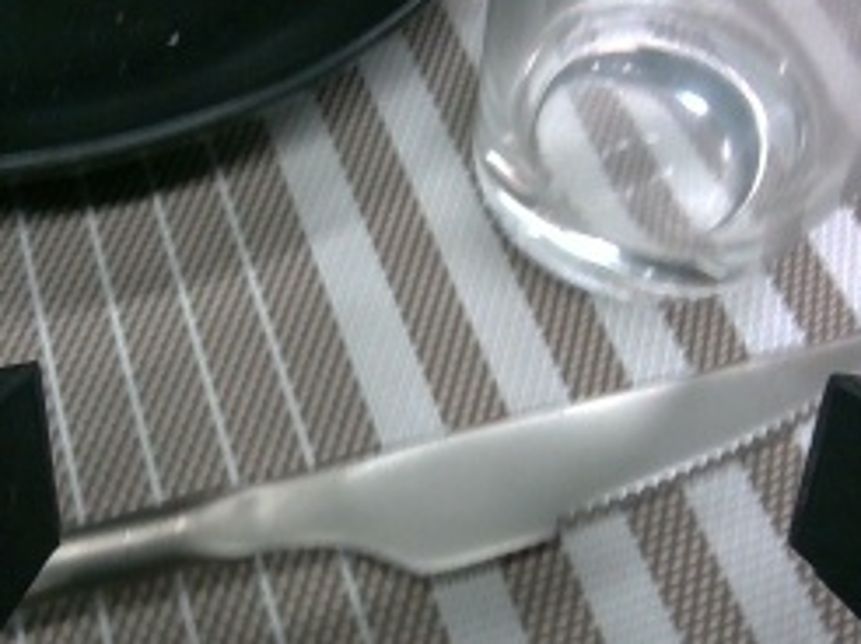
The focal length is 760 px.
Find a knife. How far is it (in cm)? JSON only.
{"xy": [453, 484], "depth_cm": 12.2}
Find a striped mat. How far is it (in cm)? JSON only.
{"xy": [313, 302], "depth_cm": 13.9}
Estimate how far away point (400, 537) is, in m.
0.120
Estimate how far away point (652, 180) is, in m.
0.149
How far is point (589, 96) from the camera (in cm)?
15.6
